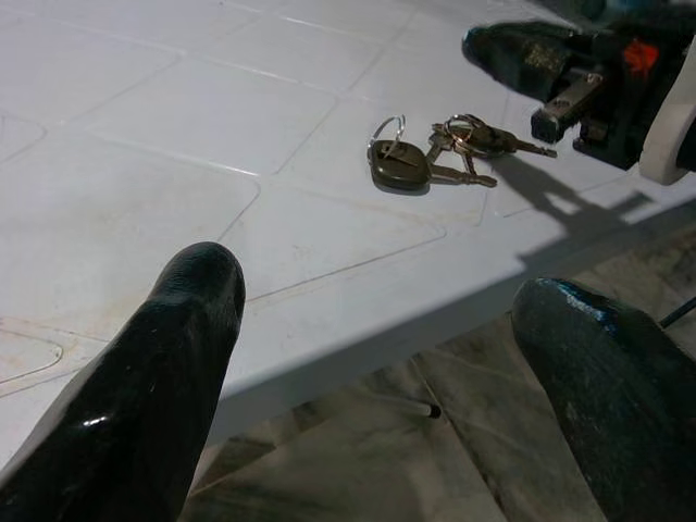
Give me the depth of the keys seen at (434, 158). [centimeters] Roughly is fine. Answer in a sentence. Write NOT_FOUND for anything that's not in the picture.
That's 26 cm.
How far away from the viewer does pixel (380, 408) sit, in centimeters? Roughly is fine. Answer in a sentence.
It's 91 cm away.
Distance from pixel (573, 214) to pixel (272, 204), in centimeters? Roughly is fine. Tell me briefly.
~17 cm
